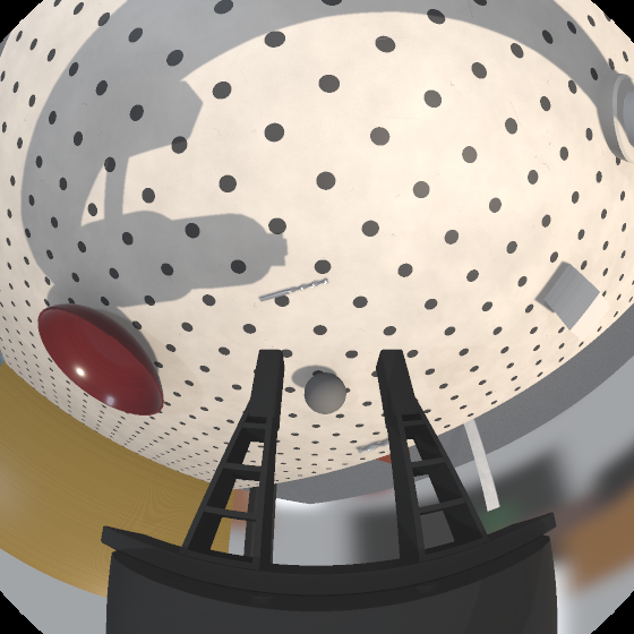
camera proximity pixel x=469, y=374 vs the block near x=576, y=302 = block near x=576, y=302
farther of pixel x=485, y=203 and the bowl near x=101, y=358 = bowl near x=101, y=358
3D dist the bowl near x=101, y=358 to the ball near x=325, y=393 (inches) = 11.6
which farther the ball near x=325, y=393 or pixel x=210, y=150 = ball near x=325, y=393
est. distance pixel x=210, y=150 to the block near x=576, y=302 (inches) = 13.0
sensor-to-pixel x=284, y=478 distance (inches) = 22.0
viewer distance to pixel x=151, y=290 (inches) = 7.9
